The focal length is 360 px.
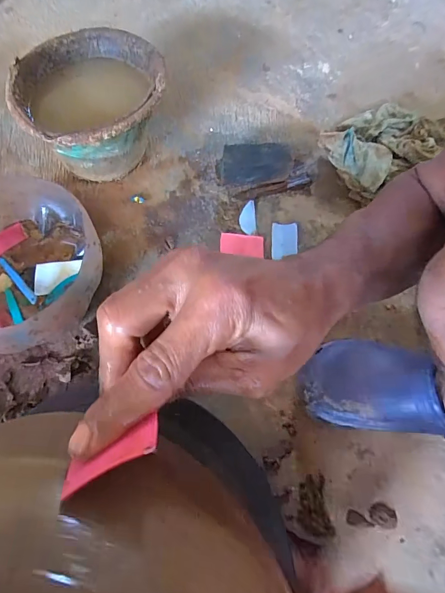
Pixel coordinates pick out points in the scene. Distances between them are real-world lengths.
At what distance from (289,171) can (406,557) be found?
1.779 ft

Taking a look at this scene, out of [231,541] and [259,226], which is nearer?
[231,541]

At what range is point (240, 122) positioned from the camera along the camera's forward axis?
712mm

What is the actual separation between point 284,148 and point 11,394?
1.905 feet

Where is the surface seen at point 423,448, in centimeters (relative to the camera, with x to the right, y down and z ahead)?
(24.1, 18.1, 53.7)

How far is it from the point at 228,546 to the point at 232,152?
55.8 cm

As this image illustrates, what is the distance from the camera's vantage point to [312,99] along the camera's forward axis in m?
0.751

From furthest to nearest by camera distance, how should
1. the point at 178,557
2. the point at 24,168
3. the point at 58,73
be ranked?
the point at 24,168
the point at 58,73
the point at 178,557

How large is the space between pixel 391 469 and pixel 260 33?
88.1cm

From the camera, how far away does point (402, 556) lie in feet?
1.620

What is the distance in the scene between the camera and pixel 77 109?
1.827ft

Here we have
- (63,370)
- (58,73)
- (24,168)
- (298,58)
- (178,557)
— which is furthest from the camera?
(298,58)

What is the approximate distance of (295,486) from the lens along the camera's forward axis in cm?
50.1

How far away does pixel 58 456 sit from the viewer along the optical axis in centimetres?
16.2

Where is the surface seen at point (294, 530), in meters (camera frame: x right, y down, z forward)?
(0.074, 0.262, 0.479)

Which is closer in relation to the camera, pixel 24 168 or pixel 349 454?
pixel 349 454

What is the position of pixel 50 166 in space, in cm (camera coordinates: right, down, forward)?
(-34.2, -26.1, 64.0)

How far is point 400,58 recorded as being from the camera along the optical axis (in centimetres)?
80.1

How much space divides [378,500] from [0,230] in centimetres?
65.3

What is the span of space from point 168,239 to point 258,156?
0.207m

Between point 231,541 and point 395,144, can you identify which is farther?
point 395,144

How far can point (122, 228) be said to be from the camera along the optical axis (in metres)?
0.599

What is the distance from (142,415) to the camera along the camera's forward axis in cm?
15.9
